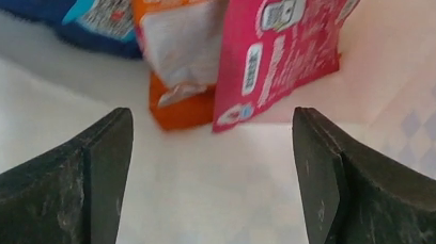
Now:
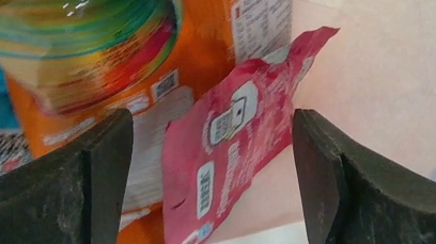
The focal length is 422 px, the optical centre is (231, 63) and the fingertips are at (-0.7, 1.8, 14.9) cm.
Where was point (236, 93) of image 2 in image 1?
out of view
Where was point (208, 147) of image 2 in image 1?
[259, 30]
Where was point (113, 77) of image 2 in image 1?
out of view
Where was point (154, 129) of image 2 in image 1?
[222, 16]
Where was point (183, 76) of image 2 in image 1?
out of view
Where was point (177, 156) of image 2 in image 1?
[234, 28]
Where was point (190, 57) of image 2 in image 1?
out of view
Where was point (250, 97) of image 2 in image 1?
[299, 1]
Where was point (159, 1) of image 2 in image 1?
out of view
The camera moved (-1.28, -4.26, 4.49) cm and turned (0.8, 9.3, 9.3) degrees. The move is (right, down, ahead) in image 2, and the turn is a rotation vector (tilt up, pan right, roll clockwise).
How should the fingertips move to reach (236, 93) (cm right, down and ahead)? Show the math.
In image 1: out of view, so can't triangulate
Depth ≈ 15.6 cm
Right of the camera = (x − centre x) × depth ÷ focal length = (236 − 231) × 15.6 ÷ 422 = 0.2 cm
Down from the camera = (y − centre y) × depth ÷ focal length = (93 − 63) × 15.6 ÷ 422 = 1.1 cm
From the fingertips = (right, down, depth) − fingertips = (0.2, 1.1, 15.6) − (-0.7, 1.8, 14.9) = (0.9, -0.7, 0.7) cm
Between the fingers? maybe
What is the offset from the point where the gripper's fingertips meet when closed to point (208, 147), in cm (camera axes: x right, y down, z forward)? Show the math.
In image 1: (259, 30)
Lens distortion: small
Corrected for the turn = (259, 30) rotated by (-0.8, -9.3, -9.3) degrees = (185, 37)
Disparity in y = 37 − 147 = -110 px
Pixels from centre = 37 − 63 = -26 px
Depth = (focal length × move down − pixels from centre × move ahead) ÷ disparity = (422 × (-4.26) − (-26) × 4.49) ÷ (-110) = (-1797.72 − (-116.74)) ÷ (-110) = -1680.98 ÷ (-110) = 15.3 cm
Right of the camera = (x − centre x) × depth ÷ focal length = (208 − 231) × 15.3 ÷ 422 = -0.8 cm
Down from the camera = (y − centre y) × depth ÷ focal length = (147 − 63) × 15.3 ÷ 422 = 3.0 cm
From the fingertips = (right, down, depth) − fingertips = (-0.8, 3.0, 15.3) − (-0.7, 1.8, 14.9) = (-0.1, 1.2, 0.4) cm
Between the fingers? maybe
